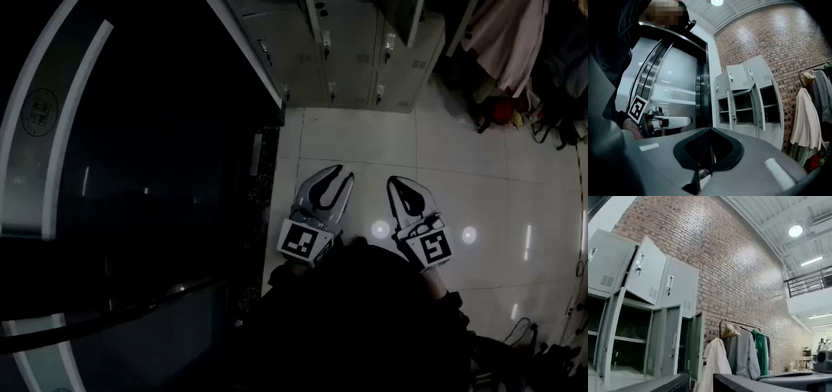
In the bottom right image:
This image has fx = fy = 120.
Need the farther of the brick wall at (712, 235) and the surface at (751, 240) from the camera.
surface at (751, 240)
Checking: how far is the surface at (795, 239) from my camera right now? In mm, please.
4617
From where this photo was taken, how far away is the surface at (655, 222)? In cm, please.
153.6
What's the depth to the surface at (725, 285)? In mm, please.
2150
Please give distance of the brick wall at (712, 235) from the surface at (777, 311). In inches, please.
121.2
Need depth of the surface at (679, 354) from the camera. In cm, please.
82.6
